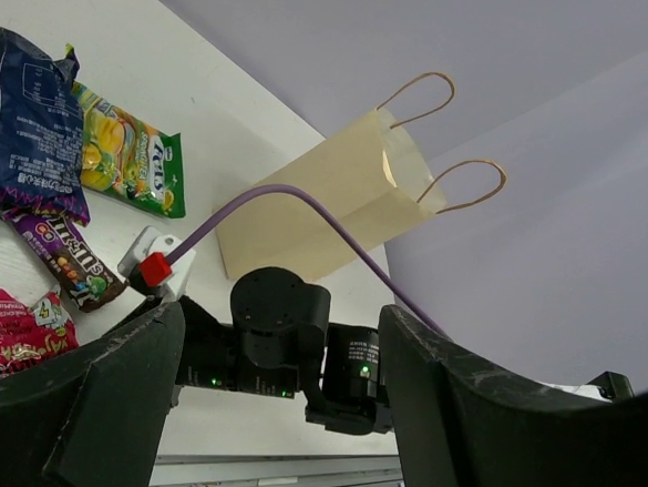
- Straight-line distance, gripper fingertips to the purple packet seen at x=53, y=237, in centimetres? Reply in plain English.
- Distance from the fingertips to the purple packet seen at x=53, y=237: 36.1 centimeters.
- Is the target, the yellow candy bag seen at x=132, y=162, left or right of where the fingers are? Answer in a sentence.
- The lateral correction needed for the yellow candy bag seen at x=132, y=162 is to the left.
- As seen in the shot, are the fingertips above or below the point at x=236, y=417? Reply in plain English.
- In the shot, the fingertips are above the point at x=236, y=417.
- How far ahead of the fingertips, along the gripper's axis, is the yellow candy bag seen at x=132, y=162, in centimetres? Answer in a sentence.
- The approach-axis offset between the TCP and the yellow candy bag seen at x=132, y=162 is 33.9 centimeters.
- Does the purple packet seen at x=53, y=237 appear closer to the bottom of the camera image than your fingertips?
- No.
